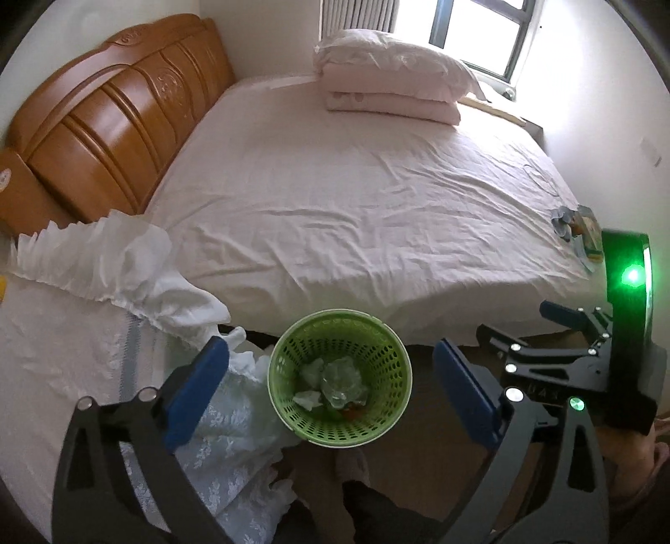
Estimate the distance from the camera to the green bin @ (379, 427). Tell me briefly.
40.9 centimeters, roughly.
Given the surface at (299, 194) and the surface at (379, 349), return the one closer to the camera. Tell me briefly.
The surface at (379, 349).
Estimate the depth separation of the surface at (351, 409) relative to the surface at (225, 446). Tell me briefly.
29.5 centimeters, approximately.
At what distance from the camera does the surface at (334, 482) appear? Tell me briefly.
It's 71.9 centimeters away.
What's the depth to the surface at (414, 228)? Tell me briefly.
The surface at (414, 228) sits about 65.0 centimeters away.
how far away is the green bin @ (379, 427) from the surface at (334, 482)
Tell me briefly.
Straight line: 58.1 centimeters.
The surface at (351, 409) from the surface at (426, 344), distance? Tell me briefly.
Roughly 28.1 centimeters.
